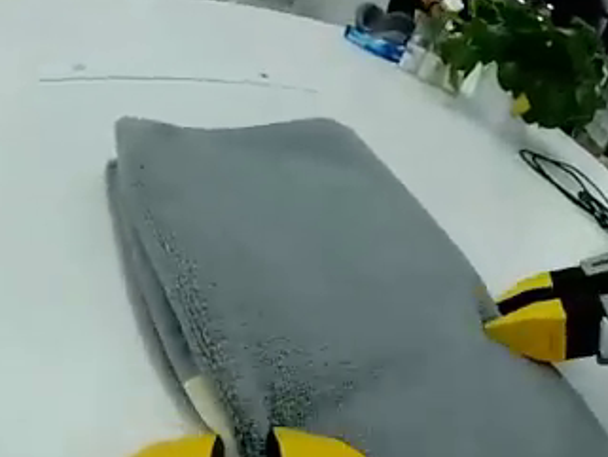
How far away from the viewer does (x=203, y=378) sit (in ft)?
0.390

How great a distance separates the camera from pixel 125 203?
0.549 feet

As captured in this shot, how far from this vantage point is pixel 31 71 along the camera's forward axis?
0.288m

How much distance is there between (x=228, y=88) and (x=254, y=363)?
313 mm

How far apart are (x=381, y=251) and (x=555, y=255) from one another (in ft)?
0.890

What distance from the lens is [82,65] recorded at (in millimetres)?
324

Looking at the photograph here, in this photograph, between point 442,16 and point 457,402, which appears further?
point 442,16

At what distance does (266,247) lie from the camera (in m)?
0.168

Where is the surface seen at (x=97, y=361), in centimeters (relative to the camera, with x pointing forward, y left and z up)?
(12.4, 7.3, -4.7)

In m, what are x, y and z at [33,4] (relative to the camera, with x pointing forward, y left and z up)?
(0.501, 0.455, 0.403)

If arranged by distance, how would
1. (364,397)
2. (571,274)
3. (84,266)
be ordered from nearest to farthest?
(364,397)
(84,266)
(571,274)

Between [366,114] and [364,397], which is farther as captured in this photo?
[366,114]

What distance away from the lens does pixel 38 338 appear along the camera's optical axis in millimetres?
120

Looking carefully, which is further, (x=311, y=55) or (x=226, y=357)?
(x=311, y=55)

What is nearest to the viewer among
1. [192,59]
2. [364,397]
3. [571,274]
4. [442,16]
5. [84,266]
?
[364,397]

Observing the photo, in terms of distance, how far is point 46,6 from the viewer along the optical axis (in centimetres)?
50.1

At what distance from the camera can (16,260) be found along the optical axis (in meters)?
0.141

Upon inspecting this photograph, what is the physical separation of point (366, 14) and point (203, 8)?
1.343 feet

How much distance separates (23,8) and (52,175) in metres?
0.546

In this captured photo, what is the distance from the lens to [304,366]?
132 mm

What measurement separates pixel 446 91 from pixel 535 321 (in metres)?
0.741

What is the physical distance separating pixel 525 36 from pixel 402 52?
0.313 meters

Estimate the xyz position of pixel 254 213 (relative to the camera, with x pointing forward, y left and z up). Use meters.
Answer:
(0.182, 0.022, 0.007)
